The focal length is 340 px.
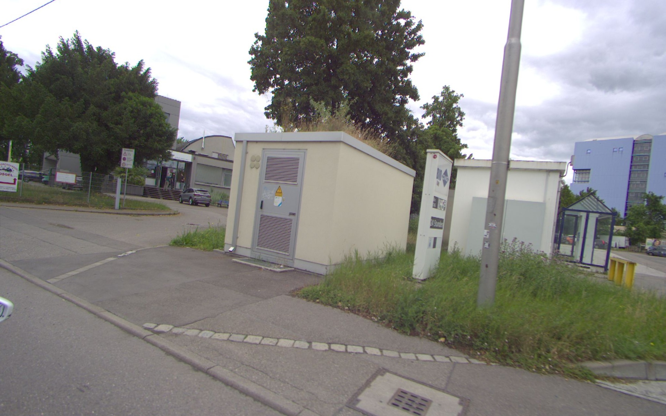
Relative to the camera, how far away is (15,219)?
11.3 metres

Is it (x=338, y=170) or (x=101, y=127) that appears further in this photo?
(x=101, y=127)

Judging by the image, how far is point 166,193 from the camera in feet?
122

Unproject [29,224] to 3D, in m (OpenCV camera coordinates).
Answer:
(-9.54, 0.22, 10.70)

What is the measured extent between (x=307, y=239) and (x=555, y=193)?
6.91m

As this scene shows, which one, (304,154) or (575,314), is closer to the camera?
(575,314)

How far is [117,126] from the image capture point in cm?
1958

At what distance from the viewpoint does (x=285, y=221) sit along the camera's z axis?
7.52m

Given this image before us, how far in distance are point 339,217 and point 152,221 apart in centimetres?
1225

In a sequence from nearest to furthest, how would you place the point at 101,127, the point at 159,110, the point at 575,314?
the point at 575,314
the point at 101,127
the point at 159,110

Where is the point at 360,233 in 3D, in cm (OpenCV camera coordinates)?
(63, 37, 806)

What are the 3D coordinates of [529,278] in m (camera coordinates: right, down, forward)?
(3.33, 1.00, 5.85)

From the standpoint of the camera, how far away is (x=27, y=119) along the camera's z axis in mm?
17382

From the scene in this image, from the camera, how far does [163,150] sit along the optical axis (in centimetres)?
2018

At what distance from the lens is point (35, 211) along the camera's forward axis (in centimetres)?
1377

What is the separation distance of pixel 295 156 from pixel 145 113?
52.3ft

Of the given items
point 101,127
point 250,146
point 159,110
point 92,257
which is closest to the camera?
point 92,257

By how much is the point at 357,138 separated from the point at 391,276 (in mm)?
4025

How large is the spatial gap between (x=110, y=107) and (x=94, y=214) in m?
6.98

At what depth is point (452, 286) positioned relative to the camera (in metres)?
5.56

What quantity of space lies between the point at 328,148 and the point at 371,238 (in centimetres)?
262

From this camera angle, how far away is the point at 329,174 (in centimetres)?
696

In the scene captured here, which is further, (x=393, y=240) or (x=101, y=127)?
(x=101, y=127)
